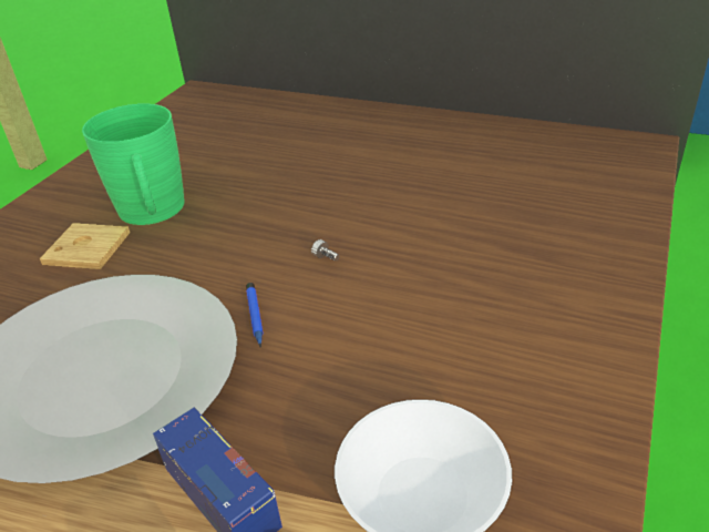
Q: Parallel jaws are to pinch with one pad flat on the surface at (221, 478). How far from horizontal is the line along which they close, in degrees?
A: ~90 degrees
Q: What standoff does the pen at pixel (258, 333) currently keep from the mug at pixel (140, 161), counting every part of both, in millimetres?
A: ~159mm
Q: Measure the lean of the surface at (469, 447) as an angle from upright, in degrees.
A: ~39 degrees
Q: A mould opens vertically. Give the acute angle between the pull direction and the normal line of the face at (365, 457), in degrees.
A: ~50 degrees
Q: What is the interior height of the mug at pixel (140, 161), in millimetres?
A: ~110mm
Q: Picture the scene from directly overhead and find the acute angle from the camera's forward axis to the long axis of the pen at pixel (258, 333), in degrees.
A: ~10 degrees
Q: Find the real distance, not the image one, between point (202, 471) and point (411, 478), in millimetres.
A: ~151mm
